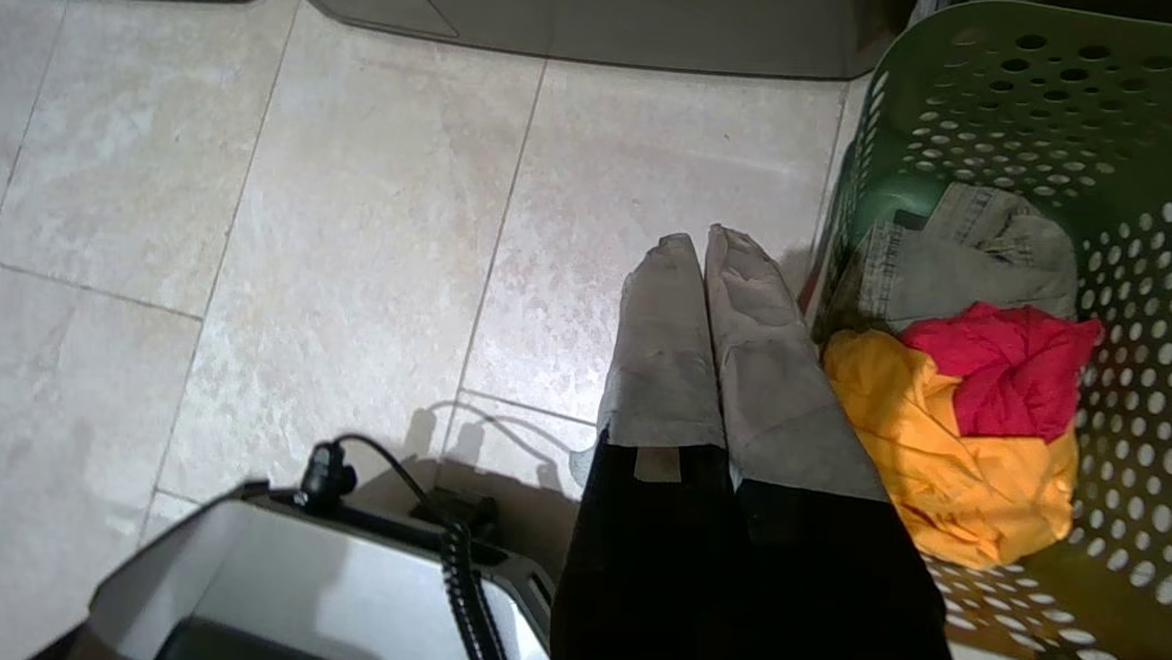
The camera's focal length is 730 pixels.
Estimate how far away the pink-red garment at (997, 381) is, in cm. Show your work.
True size ≈ 10.8 cm
Edge pixels: (992, 435), (1004, 309)
Size in pixels = √((1004 - 992)² + (435 - 309)²) = 127 px
Depth = focal length · true size / size in pixels = 730 · 10.8 / 127 = 62.1 cm
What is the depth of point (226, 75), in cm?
92.0
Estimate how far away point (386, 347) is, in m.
0.834
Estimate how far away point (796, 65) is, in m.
0.752
